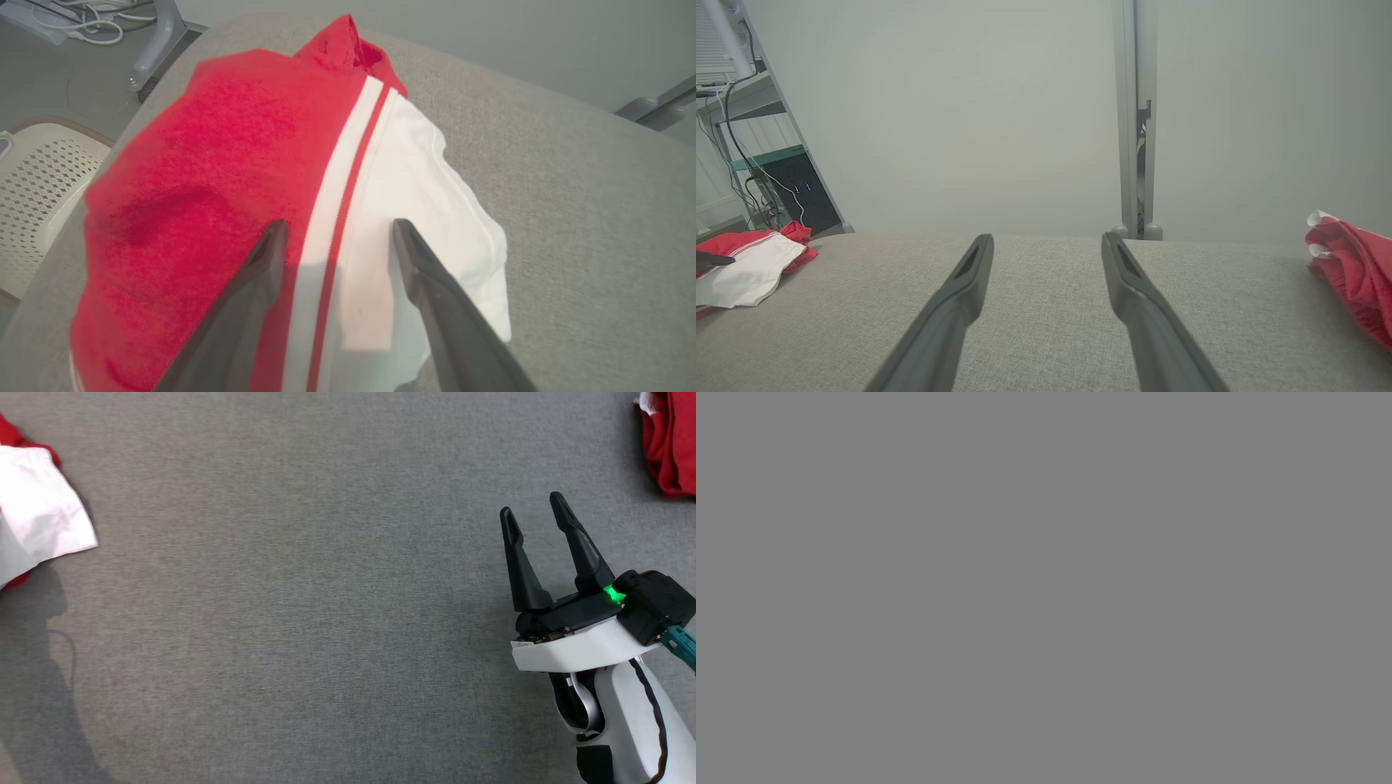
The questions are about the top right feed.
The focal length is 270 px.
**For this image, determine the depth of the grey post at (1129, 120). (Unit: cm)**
52.2 centimetres.

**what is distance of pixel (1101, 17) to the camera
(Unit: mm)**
458 millimetres.

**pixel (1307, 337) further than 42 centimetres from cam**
No.

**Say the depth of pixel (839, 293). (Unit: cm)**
30.3 centimetres.

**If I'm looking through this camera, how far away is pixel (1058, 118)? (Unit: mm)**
557 millimetres.

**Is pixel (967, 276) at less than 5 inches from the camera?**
Yes.

